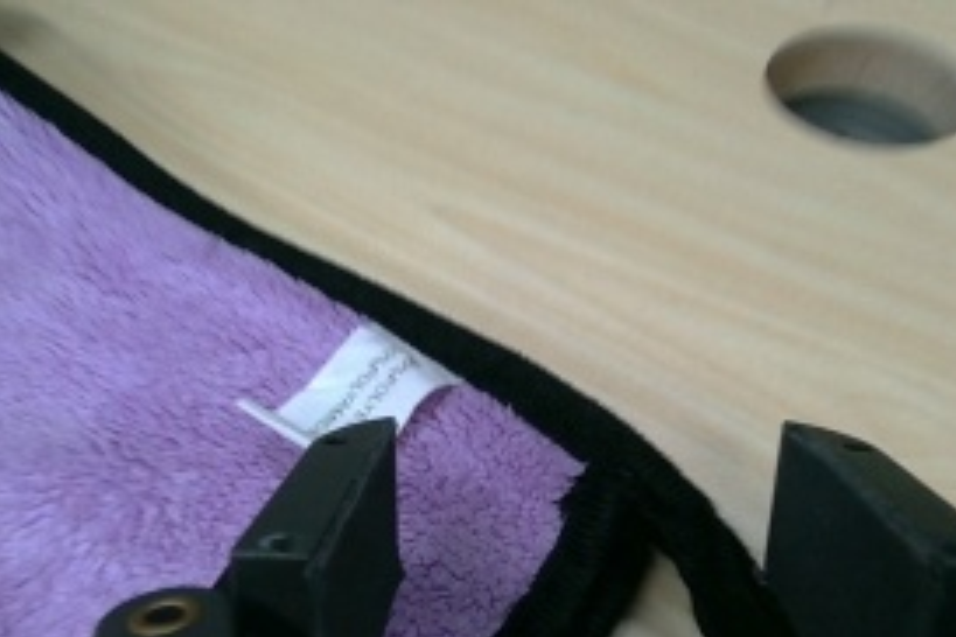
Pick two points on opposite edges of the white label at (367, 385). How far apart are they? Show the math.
True span ~ 2.7 cm
Edges: (286, 436), (420, 353)
Span in the image = sqrt((420 - 286)**2 + (436 - 353)**2) = 158 px
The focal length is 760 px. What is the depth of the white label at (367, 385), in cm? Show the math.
Distance = focal length * true span / span in the image = 760 * 2.7 / 158 = 13.0 cm
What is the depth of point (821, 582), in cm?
8.4
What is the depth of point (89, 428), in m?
0.129
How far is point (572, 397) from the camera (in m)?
0.135
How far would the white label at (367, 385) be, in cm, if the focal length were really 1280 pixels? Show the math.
Distance = focal length * true span / span in the image = 1280 * 2.7 / 158 = 21.9 cm
